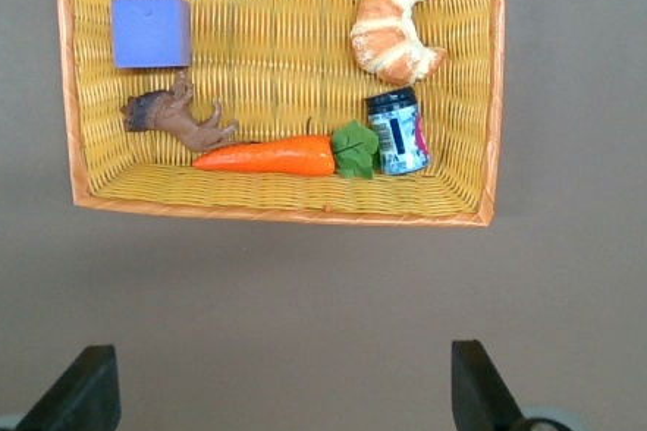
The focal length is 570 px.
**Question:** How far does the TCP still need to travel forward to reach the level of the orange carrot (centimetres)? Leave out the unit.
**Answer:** 38.8

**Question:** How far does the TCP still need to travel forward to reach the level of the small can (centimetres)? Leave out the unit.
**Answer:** 37.2

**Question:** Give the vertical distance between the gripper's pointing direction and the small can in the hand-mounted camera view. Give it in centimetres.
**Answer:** up by 4.0

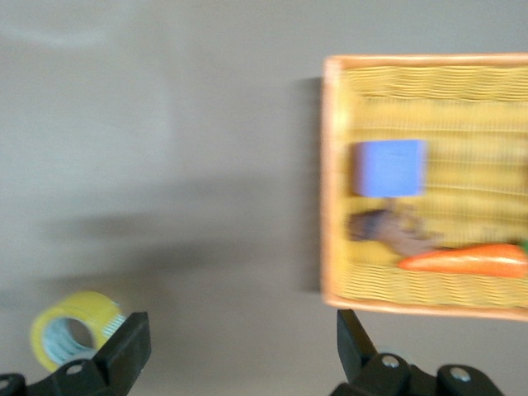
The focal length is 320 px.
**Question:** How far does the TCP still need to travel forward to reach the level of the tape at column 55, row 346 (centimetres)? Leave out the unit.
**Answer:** 25.1

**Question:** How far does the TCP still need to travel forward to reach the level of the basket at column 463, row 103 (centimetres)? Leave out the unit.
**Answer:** 24.0

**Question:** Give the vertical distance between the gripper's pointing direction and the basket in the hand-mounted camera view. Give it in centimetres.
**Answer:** up by 15.0

